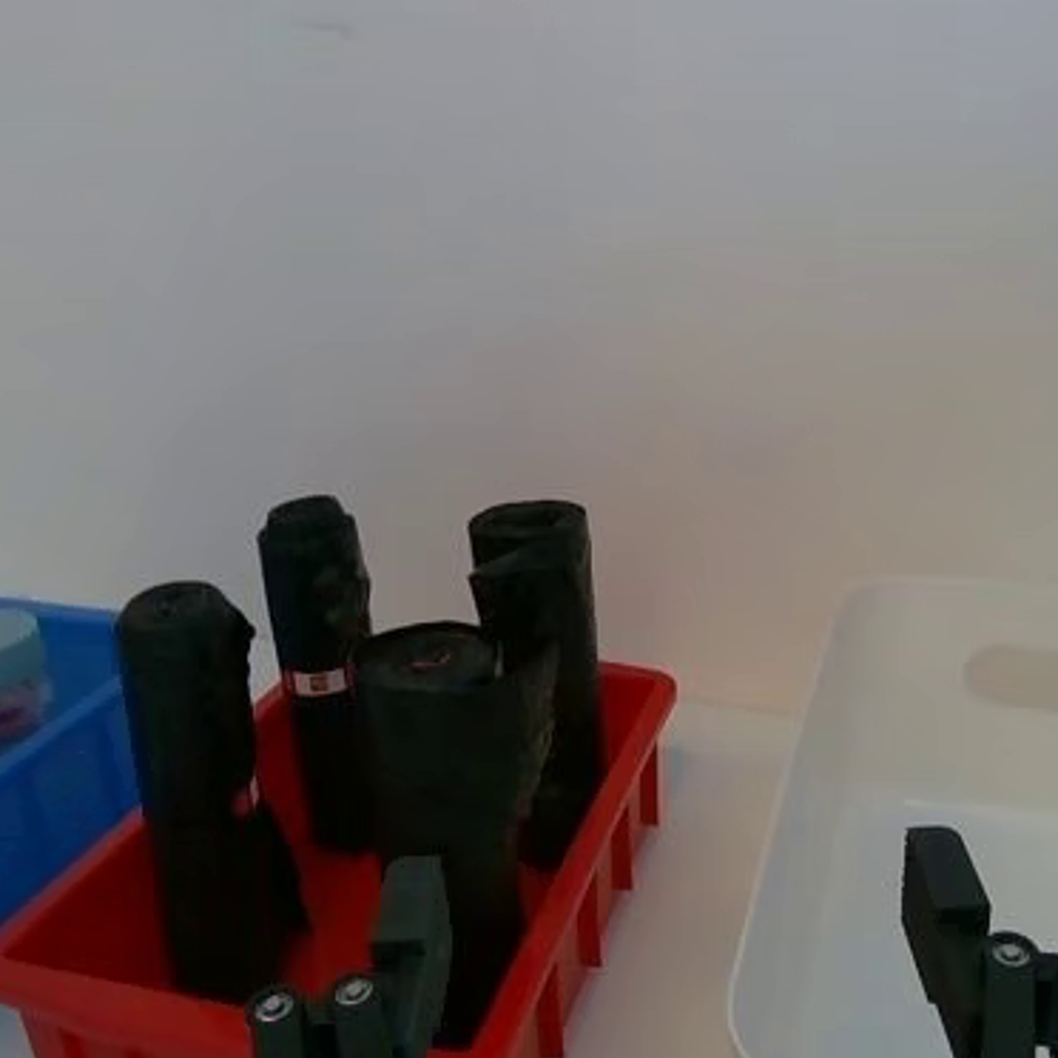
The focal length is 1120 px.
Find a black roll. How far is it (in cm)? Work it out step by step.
Pixel: (228, 883)
Edges: (142, 805), (254, 784)
Apparent span = √((254 − 142)² + (805 − 784)²) = 114 px
Physical span ≈ 3.7 cm
Depth = focal length × physical span ÷ apparent span = 1120 × 3.7 ÷ 114 = 36.4 cm
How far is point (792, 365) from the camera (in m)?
0.542
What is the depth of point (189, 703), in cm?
36.5
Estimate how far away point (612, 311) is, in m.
0.558
